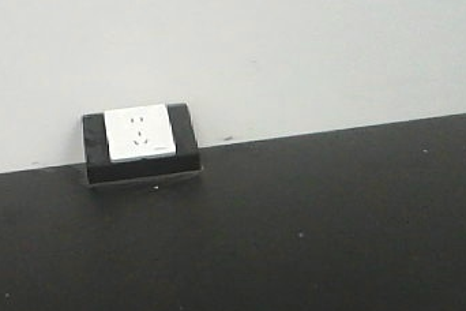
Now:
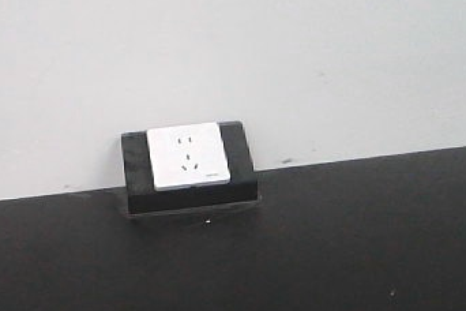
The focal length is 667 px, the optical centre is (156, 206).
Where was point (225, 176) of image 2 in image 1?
[171, 149]
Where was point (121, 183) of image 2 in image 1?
[82, 158]
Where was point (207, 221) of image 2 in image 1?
[156, 188]
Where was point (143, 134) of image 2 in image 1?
[101, 115]
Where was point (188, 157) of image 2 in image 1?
[140, 134]
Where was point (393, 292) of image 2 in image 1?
[302, 234]
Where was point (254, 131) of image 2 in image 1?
[196, 111]
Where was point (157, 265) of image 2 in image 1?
[111, 221]
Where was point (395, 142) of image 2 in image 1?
[320, 121]
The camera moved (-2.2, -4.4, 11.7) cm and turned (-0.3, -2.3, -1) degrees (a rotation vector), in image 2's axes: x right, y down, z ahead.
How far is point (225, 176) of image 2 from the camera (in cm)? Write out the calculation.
In image 1: (171, 149)
Lens distortion: small
Without the rotation = (171, 149) rotated by (0.3, 2.3, 1) degrees = (199, 146)
Shift in y = 146 − 176 = -30 px
Pixels from centre = 146 − 206 = -60 px
Depth = (focal length × move down − pixels from centre × move ahead) ÷ shift = (667 × (-4.4) − (-60) × 11.7) ÷ (-30) = (-2934.8 − (-702)) ÷ (-30) = -2232.8 ÷ (-30) = 74.4 cm
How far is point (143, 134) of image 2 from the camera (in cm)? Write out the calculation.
In image 1: (101, 115)
Lens distortion: small
Without the rotation = (101, 115) rotated by (0.3, 2.3, 1) degrees = (129, 111)
Shift in y = 111 − 134 = -23 px
Pixels from centre = 111 − 206 = -95 px
Depth = (focal length × move down − pixels from centre × move ahead) ÷ shift = (667 × (-4.4) − (-95) × 11.7) ÷ (-23) = (-2934.8 − (-1111.5)) ÷ (-23) = -1823.3 ÷ (-23) = 79.3 cm
